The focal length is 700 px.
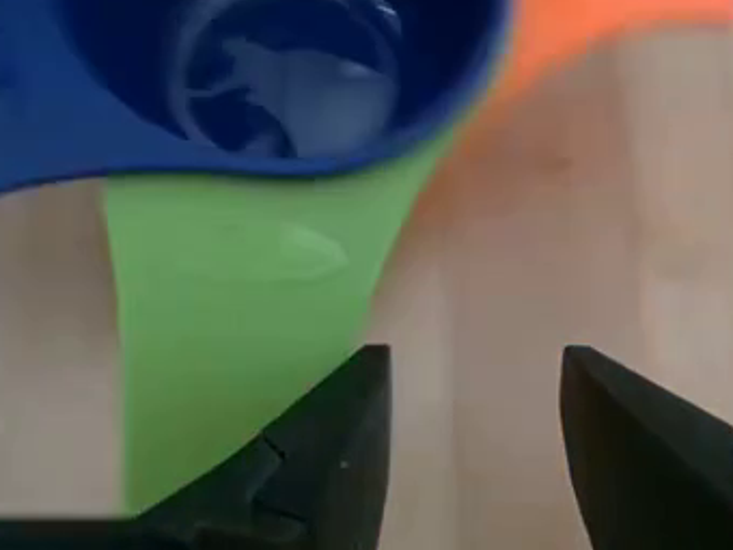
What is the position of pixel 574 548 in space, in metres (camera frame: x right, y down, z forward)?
(0.045, 0.058, 0.146)

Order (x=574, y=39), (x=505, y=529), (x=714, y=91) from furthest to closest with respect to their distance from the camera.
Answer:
(x=714, y=91) > (x=505, y=529) > (x=574, y=39)

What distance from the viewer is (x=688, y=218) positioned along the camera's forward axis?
0.169 m

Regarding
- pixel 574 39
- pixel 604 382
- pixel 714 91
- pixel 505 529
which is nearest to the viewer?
pixel 604 382

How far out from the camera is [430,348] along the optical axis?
0.156 metres

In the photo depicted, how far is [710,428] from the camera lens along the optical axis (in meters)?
0.075

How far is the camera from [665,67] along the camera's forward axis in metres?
0.180

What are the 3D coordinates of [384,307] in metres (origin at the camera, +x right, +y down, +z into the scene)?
(0.005, 0.007, 0.158)

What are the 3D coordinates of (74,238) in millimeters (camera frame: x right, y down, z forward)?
(-63, -8, 157)

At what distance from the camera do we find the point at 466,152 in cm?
16.9

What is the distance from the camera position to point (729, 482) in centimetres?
6.3

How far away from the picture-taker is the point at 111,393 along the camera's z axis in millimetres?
149

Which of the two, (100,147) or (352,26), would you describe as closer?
(100,147)

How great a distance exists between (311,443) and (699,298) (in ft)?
0.410

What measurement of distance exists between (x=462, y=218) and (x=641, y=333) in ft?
0.164

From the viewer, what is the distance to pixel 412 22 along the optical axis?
14.5cm

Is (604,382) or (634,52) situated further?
(634,52)

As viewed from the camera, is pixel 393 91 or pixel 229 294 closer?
pixel 229 294

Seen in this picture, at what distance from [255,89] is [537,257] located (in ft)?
0.244

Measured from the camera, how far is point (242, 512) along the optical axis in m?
0.060

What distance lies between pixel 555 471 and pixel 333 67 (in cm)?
10.0

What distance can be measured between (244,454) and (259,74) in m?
0.100
